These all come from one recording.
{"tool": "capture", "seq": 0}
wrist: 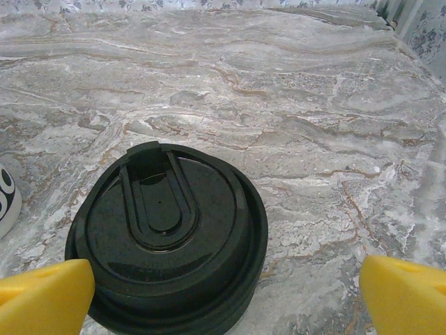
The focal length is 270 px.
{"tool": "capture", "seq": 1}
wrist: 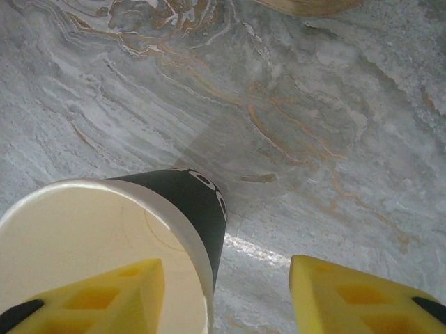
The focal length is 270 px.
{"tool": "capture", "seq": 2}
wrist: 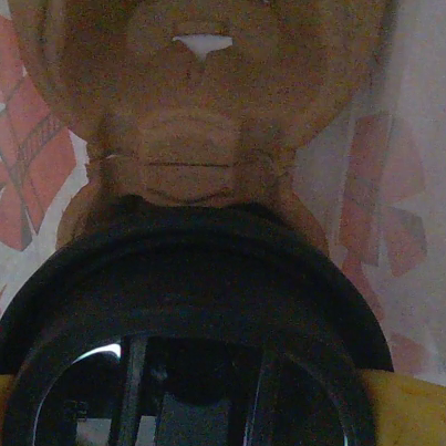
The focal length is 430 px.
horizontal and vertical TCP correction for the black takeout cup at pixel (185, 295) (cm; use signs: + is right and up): [0.0, 3.1]
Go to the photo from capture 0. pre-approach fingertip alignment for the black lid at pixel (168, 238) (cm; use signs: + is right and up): [-2.2, 0.3]
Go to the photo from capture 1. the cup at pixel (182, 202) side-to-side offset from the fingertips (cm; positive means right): -1.8
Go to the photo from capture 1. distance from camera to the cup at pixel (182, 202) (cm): 11.2
